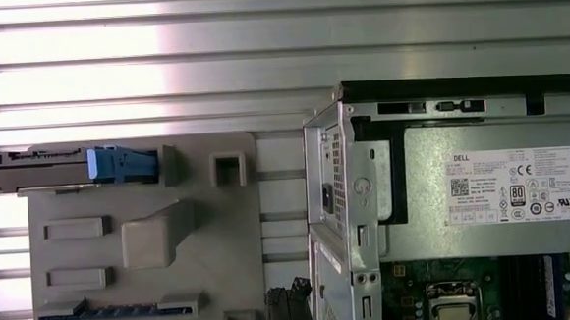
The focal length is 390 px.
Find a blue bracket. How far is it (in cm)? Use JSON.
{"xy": [111, 163], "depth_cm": 22.3}
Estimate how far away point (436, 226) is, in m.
0.220
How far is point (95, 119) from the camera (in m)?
0.372
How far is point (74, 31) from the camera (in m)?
0.374
